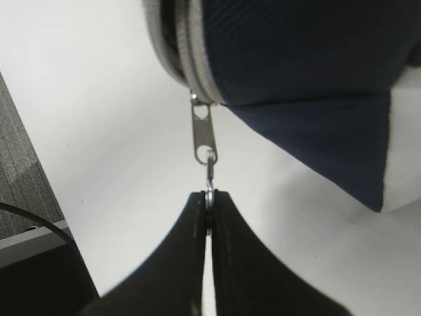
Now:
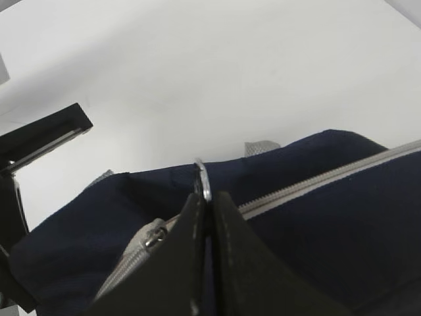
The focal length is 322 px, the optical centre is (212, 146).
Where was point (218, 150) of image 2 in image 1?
out of view
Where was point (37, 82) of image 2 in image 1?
out of view
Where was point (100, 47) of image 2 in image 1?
out of view
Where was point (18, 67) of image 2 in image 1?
out of view
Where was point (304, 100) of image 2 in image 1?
out of view
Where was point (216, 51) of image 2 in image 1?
out of view
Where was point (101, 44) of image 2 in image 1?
out of view
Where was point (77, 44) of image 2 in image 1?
out of view
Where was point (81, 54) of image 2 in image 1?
out of view
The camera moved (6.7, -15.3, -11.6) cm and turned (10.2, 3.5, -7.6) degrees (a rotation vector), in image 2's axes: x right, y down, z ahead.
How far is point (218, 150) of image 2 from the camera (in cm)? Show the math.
Same point in image 1: out of view, so can't triangulate
Estimated depth ~ 42.6 cm
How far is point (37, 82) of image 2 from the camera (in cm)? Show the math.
Same point in image 1: out of view, so can't triangulate
Estimated depth ~ 55.1 cm
